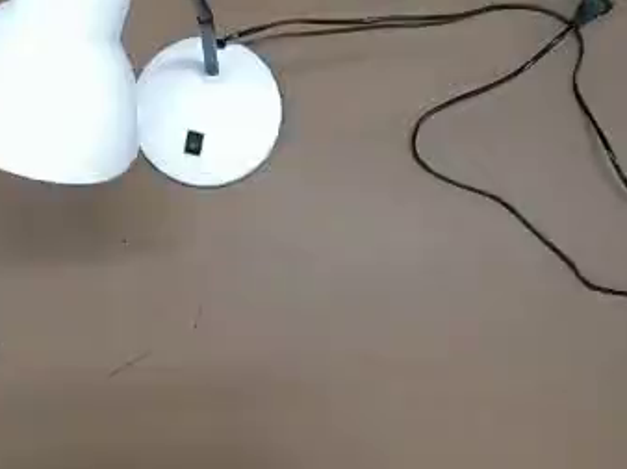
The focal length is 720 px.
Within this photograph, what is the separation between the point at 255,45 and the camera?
687 mm

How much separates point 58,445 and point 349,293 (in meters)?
0.304

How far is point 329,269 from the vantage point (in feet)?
2.201

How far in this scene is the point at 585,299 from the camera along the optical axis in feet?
2.234

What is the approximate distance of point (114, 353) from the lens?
65.3 centimetres

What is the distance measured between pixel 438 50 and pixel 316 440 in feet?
1.258

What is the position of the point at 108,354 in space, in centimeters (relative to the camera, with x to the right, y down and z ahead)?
(-19.0, 11.2, 65.3)

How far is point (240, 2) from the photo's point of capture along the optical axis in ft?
2.263

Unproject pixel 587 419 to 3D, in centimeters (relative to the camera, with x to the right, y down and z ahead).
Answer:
(25.3, 17.2, 67.1)

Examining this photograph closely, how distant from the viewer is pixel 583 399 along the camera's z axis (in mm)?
673

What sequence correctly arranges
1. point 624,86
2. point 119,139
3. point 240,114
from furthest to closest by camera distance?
point 624,86
point 240,114
point 119,139

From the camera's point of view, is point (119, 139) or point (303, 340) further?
point (303, 340)

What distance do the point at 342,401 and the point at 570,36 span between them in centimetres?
40.8

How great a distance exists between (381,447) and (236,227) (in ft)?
0.801

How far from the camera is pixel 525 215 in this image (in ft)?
2.248

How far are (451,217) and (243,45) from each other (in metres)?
0.255

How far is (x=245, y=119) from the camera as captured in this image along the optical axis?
2.154 feet

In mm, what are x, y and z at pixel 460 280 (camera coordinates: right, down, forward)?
(136, 44, 677)

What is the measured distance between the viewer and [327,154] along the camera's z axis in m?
0.681

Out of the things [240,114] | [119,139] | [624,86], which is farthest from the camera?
[624,86]

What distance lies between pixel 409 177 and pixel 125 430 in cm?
35.4

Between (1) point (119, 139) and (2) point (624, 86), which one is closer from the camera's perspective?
(1) point (119, 139)

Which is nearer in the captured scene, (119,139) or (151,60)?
(119,139)
